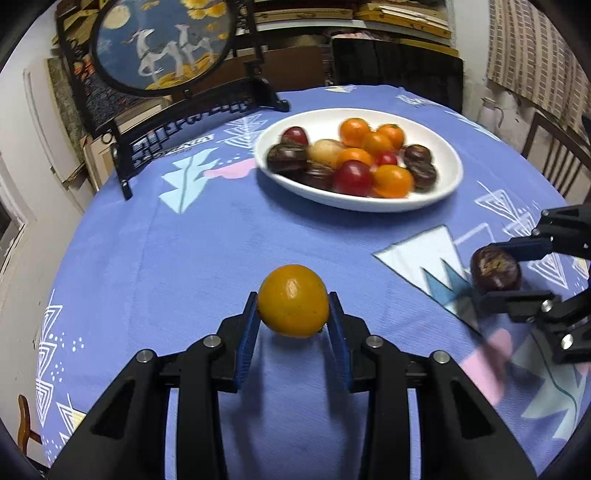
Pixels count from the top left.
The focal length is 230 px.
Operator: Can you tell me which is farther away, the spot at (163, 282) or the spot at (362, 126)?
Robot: spot at (362, 126)
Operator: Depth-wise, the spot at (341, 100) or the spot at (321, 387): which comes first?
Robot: spot at (321, 387)
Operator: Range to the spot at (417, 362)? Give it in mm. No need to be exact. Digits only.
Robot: 66
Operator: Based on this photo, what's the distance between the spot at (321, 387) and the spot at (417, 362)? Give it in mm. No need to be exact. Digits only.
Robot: 73
